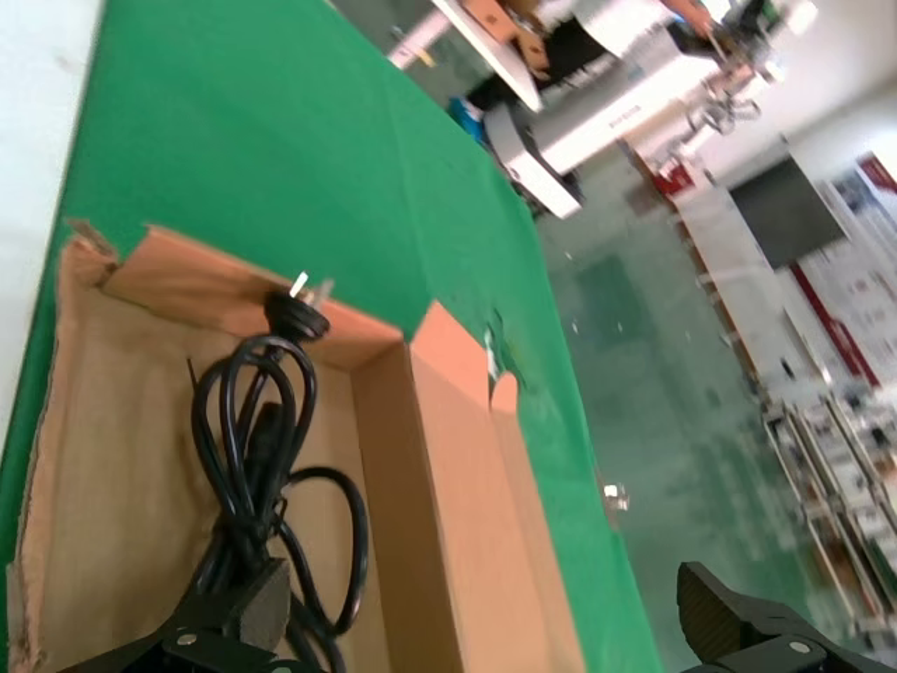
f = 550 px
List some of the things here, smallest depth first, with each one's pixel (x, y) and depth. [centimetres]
1. open cardboard box: [119, 509], 23.3 cm
2. black power cord: [252, 408], 27.7 cm
3. white desk: [46, 49], 31.4 cm
4. white desk: [505, 60], 121.8 cm
5. metal rack: [847, 511], 530.6 cm
6. white desk: [791, 355], 609.3 cm
7. black monitor: [785, 213], 648.1 cm

